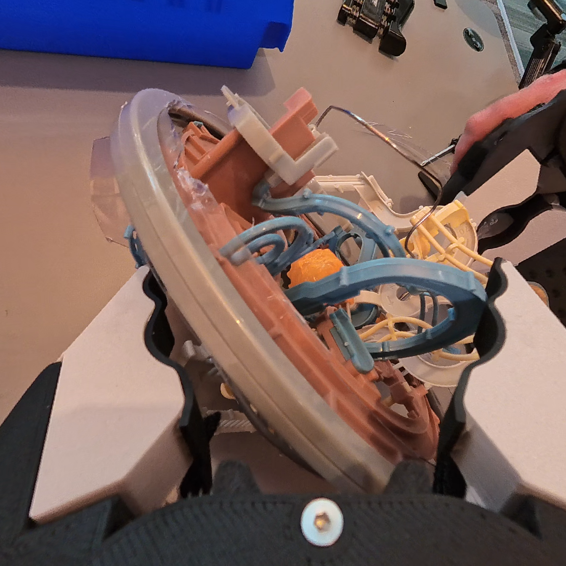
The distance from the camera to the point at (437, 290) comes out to 10.0cm.
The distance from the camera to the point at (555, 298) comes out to 31.2cm.
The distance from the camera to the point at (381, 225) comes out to 12.2cm.
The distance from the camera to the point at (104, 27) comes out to 23.8cm.
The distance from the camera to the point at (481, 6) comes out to 44.6cm.
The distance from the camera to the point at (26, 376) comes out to 20.2cm.
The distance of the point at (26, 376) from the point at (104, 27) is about 22.0cm.
